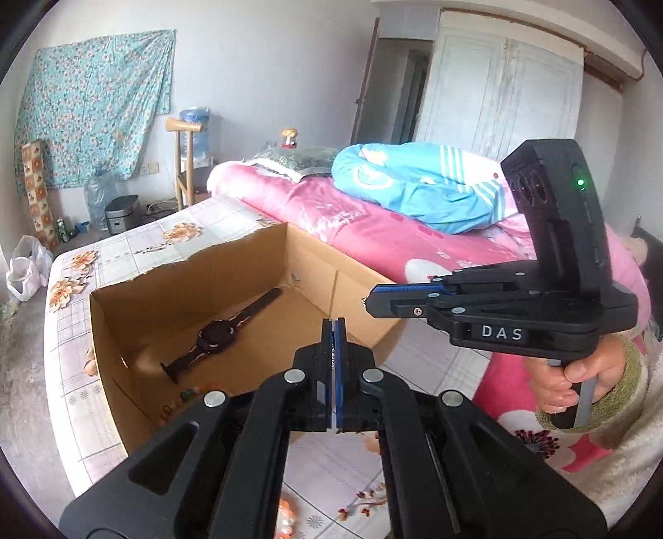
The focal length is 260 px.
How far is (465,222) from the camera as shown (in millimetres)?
675

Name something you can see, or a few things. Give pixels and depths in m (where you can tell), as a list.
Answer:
- blue blanket [414,187]: 0.687 m
- white bag [25,265]

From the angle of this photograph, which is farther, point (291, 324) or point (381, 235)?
point (381, 235)

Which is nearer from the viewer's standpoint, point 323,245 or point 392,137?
point 323,245

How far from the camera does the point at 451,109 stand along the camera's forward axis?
2.129m

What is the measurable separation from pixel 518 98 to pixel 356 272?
2.750 m

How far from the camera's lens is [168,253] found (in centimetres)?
44.8

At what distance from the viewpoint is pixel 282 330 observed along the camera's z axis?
1.117 ft

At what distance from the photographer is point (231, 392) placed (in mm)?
246

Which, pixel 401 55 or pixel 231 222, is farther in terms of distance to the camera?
pixel 401 55

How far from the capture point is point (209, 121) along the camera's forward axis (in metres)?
1.654

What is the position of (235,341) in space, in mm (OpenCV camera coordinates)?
(-130, 102, 309)

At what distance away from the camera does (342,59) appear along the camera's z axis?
6.983 ft

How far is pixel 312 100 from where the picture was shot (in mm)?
2220

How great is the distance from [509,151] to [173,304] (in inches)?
110.44

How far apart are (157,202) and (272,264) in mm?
1896

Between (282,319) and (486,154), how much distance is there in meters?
2.649

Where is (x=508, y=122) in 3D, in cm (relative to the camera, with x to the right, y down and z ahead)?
(173.7, -140.5, 178.9)
